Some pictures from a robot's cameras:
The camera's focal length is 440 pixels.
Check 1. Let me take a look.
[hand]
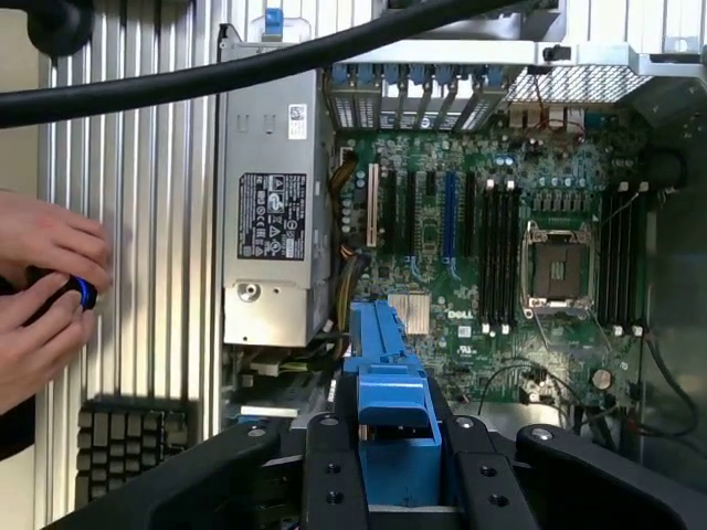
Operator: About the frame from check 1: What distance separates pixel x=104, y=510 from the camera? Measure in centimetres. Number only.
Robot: 7
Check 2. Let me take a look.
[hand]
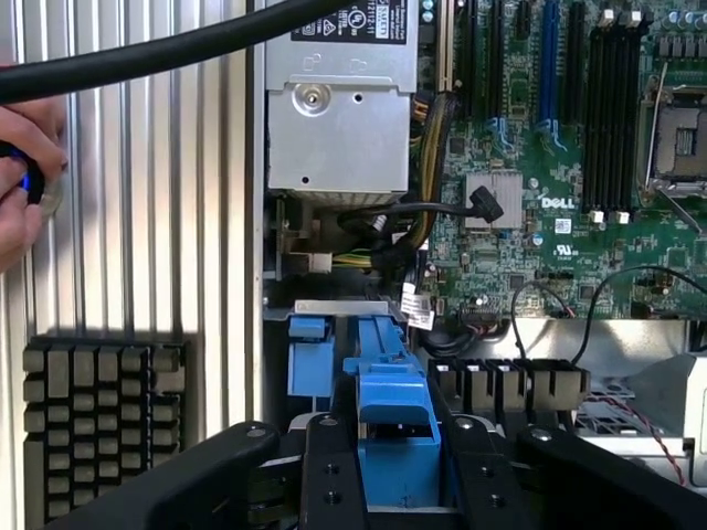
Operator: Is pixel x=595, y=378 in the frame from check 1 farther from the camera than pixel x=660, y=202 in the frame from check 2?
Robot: Yes
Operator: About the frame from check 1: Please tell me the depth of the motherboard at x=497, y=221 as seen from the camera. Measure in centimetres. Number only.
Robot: 46
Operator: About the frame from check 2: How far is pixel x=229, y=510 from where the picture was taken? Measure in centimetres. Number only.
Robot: 9
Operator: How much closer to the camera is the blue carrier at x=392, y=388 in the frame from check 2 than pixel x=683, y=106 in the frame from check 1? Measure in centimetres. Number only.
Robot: 25
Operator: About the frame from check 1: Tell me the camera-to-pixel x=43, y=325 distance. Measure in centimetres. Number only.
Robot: 41
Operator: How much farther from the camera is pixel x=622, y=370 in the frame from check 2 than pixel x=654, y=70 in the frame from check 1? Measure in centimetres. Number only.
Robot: 5
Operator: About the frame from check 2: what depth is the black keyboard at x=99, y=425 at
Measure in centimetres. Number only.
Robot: 33
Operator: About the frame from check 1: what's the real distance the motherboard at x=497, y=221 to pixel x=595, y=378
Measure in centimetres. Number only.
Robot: 20
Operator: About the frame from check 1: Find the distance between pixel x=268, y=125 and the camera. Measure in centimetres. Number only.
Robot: 32
